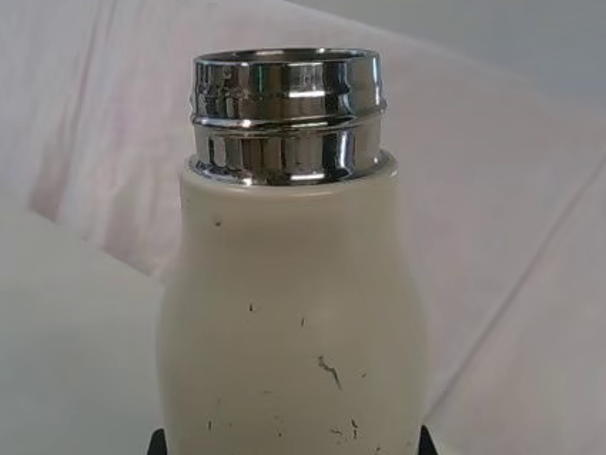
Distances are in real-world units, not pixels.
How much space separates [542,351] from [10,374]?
43.1cm

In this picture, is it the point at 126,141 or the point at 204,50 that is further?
the point at 126,141

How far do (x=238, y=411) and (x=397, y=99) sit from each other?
17.56 inches

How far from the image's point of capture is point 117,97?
25.84 inches

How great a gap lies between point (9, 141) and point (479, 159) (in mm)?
595

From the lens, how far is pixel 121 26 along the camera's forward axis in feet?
2.109

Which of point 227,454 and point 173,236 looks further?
point 173,236

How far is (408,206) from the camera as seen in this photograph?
0.530m

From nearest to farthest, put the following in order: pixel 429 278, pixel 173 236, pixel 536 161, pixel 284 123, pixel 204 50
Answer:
1. pixel 284 123
2. pixel 536 161
3. pixel 429 278
4. pixel 204 50
5. pixel 173 236

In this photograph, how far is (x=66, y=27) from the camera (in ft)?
2.213

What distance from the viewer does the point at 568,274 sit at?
48.2cm

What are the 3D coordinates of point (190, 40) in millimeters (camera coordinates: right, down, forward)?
(-122, -201, 610)

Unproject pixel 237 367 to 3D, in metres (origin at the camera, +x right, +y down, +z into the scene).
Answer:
(-0.014, 0.030, 0.119)

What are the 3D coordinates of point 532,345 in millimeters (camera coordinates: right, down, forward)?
(201, 104, 498)

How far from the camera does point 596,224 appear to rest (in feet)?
1.546

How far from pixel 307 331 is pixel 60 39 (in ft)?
2.250

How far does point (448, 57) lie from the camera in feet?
1.678

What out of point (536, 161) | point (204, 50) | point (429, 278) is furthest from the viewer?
point (204, 50)

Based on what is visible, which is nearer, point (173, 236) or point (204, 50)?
point (204, 50)

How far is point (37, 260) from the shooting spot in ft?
1.789

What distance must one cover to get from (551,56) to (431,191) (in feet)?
0.758

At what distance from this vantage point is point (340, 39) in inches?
21.56
